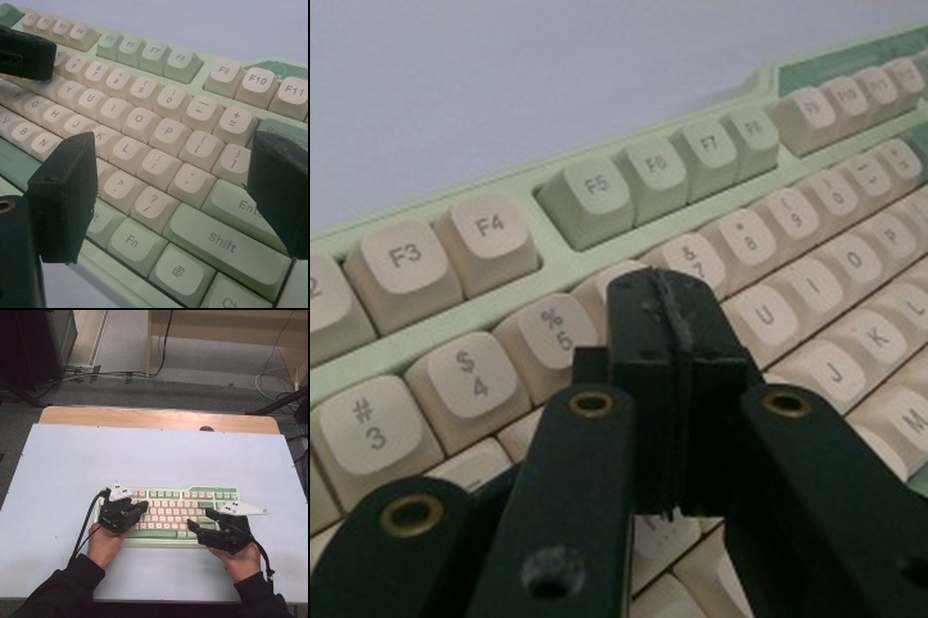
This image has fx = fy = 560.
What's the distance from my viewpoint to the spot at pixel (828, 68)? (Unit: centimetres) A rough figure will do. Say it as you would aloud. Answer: Twenty-one centimetres.
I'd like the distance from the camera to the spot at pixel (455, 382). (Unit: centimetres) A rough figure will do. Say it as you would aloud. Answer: Ten centimetres.
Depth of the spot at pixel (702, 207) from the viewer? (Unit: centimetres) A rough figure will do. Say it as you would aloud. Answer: Fifteen centimetres.
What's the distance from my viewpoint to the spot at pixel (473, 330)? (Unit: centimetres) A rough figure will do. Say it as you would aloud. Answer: Eleven centimetres.
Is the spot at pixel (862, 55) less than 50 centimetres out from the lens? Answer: Yes.
